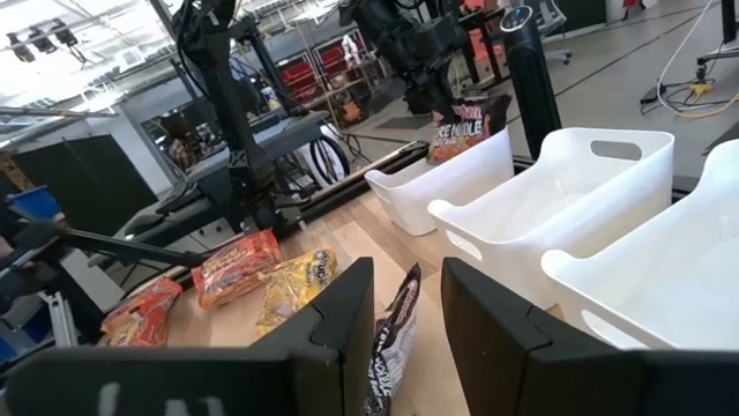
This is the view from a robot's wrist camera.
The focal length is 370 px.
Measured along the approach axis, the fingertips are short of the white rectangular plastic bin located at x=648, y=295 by 14.2 cm.
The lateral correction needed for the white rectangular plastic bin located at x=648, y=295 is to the right.
